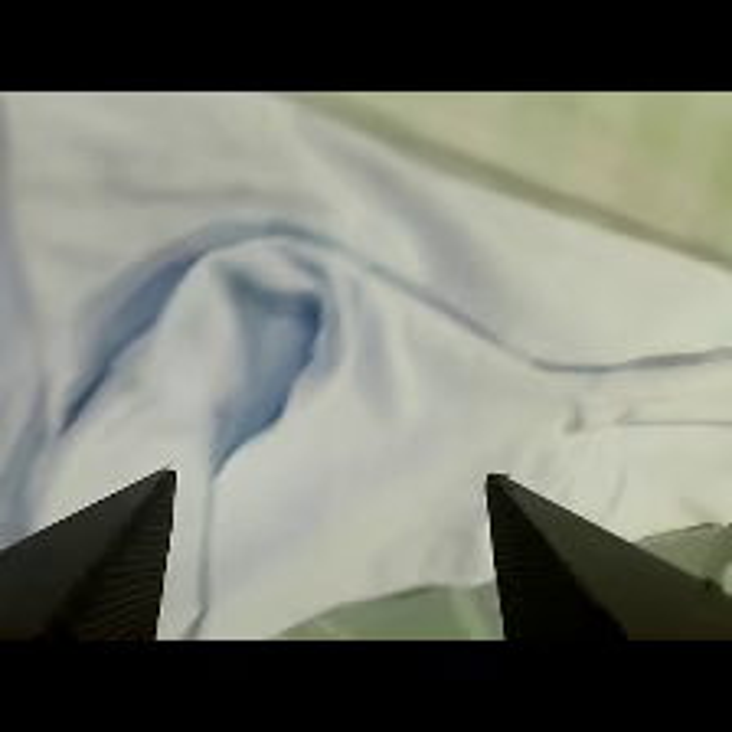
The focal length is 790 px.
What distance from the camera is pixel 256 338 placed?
243mm

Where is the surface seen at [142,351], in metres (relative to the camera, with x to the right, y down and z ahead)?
(-0.056, -0.008, 0.220)

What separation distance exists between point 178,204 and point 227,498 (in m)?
0.103

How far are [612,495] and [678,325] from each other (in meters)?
0.101

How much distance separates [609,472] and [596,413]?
0.051 metres

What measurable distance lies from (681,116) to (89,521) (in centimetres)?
32.1

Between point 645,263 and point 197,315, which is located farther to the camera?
point 645,263

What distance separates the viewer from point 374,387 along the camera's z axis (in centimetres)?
28.5

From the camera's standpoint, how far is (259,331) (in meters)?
0.243

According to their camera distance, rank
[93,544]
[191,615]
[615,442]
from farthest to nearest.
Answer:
[615,442] > [191,615] > [93,544]

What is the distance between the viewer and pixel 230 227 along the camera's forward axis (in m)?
0.221

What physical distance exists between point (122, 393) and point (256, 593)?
109 mm

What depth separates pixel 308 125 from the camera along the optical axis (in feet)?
0.729

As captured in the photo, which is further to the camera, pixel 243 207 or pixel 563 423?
pixel 563 423

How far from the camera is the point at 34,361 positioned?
0.202 m

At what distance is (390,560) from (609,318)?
14.9cm

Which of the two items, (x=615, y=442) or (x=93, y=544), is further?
(x=615, y=442)

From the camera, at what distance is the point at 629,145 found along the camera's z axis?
0.318 meters

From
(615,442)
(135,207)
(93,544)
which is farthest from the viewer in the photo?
(615,442)

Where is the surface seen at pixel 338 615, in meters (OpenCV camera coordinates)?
(-0.001, 0.101, 0.334)

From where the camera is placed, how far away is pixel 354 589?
333 millimetres

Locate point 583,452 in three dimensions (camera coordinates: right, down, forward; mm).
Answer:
(123, 38, 398)

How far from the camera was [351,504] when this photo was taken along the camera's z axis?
0.306 metres
